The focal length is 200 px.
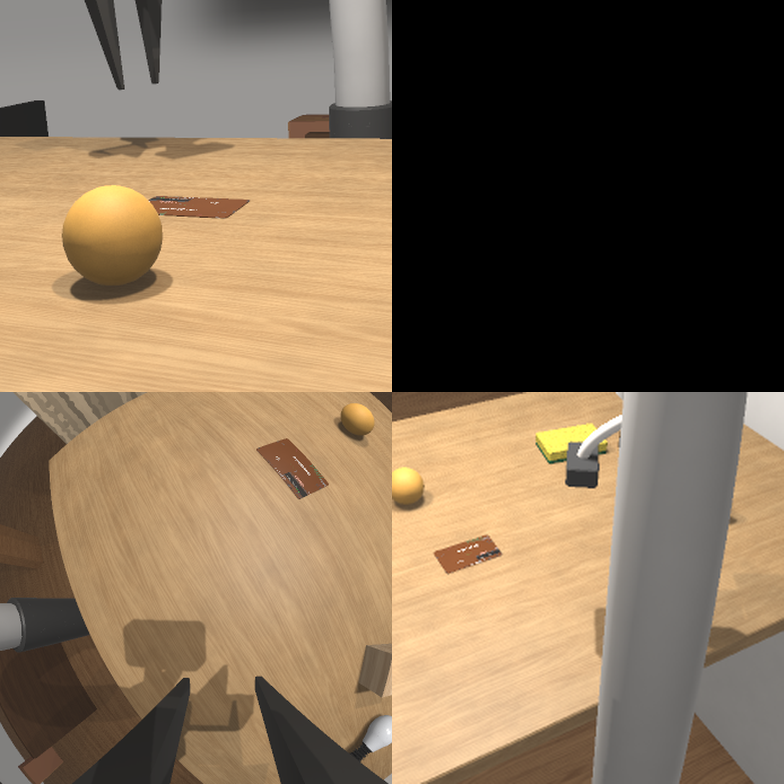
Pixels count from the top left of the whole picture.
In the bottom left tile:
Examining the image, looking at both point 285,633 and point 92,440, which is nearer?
point 285,633

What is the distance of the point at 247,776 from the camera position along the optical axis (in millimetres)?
170

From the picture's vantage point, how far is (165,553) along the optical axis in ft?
0.66

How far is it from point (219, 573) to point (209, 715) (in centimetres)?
15.6

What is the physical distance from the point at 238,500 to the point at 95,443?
267 millimetres

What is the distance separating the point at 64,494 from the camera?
0.772ft

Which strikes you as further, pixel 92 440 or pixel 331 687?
pixel 92 440

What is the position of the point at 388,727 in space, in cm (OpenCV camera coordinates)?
(22.9, 17.7, 10.8)

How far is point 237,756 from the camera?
17.5cm

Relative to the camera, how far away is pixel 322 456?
175 millimetres

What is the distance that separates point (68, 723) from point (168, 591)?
1.35 metres

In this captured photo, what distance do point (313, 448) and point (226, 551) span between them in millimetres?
192

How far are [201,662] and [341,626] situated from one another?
15.6 cm

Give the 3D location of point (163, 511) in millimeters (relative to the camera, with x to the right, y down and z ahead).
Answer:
(-38, -84, 203)

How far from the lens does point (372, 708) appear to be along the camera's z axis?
0.15 metres

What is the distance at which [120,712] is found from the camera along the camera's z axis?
1129mm

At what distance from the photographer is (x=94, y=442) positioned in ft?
0.77

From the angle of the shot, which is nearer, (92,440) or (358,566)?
(358,566)

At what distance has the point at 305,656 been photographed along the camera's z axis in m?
0.17

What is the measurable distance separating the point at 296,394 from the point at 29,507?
2341 millimetres

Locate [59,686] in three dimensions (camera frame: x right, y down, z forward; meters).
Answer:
(-0.955, 0.647, 0.990)
